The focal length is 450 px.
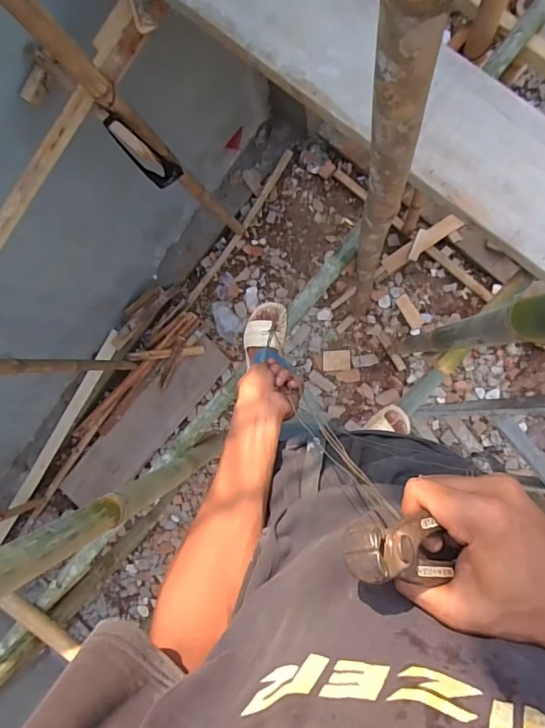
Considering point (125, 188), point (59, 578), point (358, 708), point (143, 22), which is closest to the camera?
point (358, 708)

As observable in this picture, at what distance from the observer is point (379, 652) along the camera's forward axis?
214mm

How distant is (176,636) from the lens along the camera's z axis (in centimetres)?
33.4

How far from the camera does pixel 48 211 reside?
1933 mm

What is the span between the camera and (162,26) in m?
1.834

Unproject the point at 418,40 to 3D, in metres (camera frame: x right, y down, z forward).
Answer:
(0.132, -0.293, 0.404)

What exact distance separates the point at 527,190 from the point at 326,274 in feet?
1.785

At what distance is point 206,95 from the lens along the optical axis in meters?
2.300

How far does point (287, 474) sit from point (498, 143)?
1.090 m

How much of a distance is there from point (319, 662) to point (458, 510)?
10.8cm

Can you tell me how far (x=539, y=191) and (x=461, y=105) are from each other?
11.42 inches

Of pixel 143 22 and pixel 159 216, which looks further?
pixel 159 216

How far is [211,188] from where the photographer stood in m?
2.717

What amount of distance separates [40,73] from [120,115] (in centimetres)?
35.7

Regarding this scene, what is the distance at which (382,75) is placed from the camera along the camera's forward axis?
46.7cm

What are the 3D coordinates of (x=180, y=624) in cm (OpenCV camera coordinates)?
(-7.1, 20.0, 34.3)

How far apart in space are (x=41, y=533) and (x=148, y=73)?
1.888 meters

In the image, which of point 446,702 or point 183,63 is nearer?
point 446,702

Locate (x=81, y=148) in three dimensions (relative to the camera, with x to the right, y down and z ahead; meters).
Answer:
(-0.802, -0.904, 1.871)

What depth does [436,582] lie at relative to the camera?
10.10 inches

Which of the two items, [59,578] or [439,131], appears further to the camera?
[59,578]

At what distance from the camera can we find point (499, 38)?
123.4 centimetres

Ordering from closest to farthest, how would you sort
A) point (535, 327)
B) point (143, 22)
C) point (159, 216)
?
1. point (535, 327)
2. point (143, 22)
3. point (159, 216)
